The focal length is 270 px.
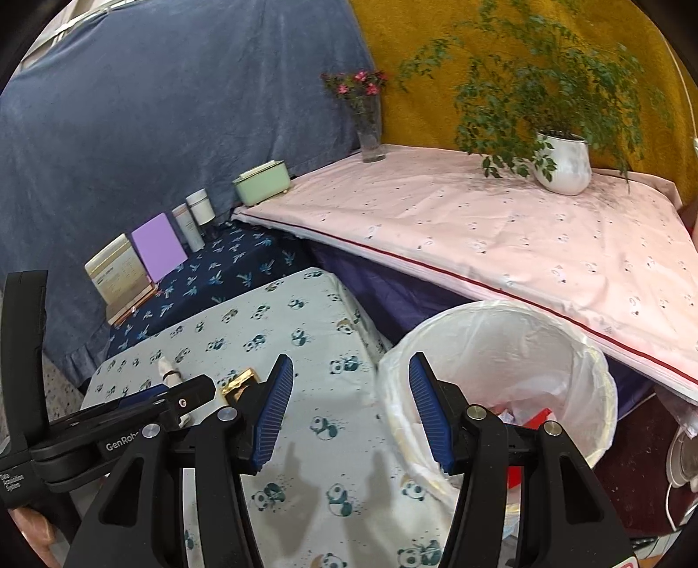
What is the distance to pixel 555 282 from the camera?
10.68 inches

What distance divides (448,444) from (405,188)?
0.675 m

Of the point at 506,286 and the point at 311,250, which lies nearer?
the point at 506,286

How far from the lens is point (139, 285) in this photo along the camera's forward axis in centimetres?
73.9

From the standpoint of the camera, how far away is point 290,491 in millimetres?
197

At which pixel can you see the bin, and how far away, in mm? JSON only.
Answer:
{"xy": [503, 350], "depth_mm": 328}

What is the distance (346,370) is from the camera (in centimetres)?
30.5

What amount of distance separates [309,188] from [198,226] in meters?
0.459

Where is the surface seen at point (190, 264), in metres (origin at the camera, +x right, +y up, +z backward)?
(-0.555, 0.074, -0.835)

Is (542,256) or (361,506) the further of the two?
(542,256)

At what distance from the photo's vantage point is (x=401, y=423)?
0.719 feet

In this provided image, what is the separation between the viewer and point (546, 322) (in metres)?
0.260

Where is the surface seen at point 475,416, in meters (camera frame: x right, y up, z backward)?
(0.039, -0.041, -0.070)

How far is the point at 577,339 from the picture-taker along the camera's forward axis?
0.217m

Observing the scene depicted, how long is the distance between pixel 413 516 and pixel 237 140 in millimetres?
1145

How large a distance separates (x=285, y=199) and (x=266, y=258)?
0.218 m

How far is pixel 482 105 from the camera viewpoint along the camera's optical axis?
469mm

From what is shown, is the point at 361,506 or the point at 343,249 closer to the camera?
the point at 361,506
